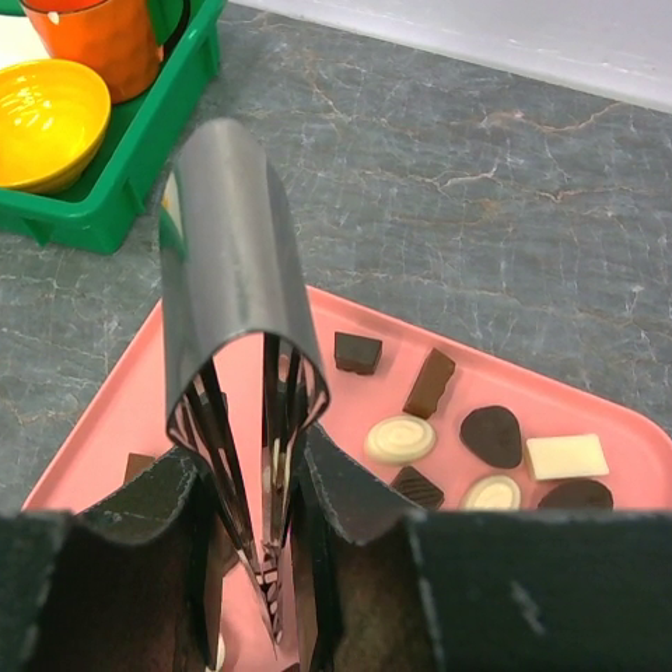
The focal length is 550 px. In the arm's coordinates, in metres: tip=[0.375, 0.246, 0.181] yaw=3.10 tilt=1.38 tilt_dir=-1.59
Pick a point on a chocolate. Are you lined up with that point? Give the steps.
Chocolate: at (489, 430)
Where the gripper would land if lowered straight down: (289, 526)
Error right in the image ≈ 0.107 m
Error up in the image ≈ 0.042 m
Image right, in the arm's axes = (cos(yaw), sin(yaw)) = (cos(3.10), sin(3.10)) = (-0.999, 0.042)
Image up, in the arm's axes = (-sin(yaw), cos(yaw)) = (-0.042, -0.999)
Move = error right * image right + error up * image up = 0.107 * (-0.999, 0.042) + 0.042 * (-0.042, -0.999) = (-0.109, -0.037) m
New position = tip + move = (0.375, 0.246) + (-0.109, -0.037) = (0.266, 0.209) m
Distance to move = sqrt((-0.109)^2 + (-0.037)^2) = 0.115 m
Lined up (within 0.02 m)? 0.115 >= 0.02, so no
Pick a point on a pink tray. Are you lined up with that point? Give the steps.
Pink tray: at (122, 423)
Where the gripper would land if lowered straight down: (289, 526)
Error right in the image ≈ -0.098 m
Error up in the image ≈ 0.060 m
Image right, in the arm's axes = (cos(yaw), sin(yaw)) = (cos(3.10), sin(3.10)) = (-0.999, 0.042)
Image up, in the arm's axes = (-sin(yaw), cos(yaw)) = (-0.042, -0.999)
Move = error right * image right + error up * image up = -0.098 * (-0.999, 0.042) + 0.060 * (-0.042, -0.999) = (0.095, -0.064) m
New position = tip + move = (0.375, 0.246) + (0.095, -0.064) = (0.470, 0.182) m
Distance to move = sqrt(0.095^2 + (-0.064)^2) = 0.115 m
Lined up (within 0.02 m)? 0.115 >= 0.02, so no
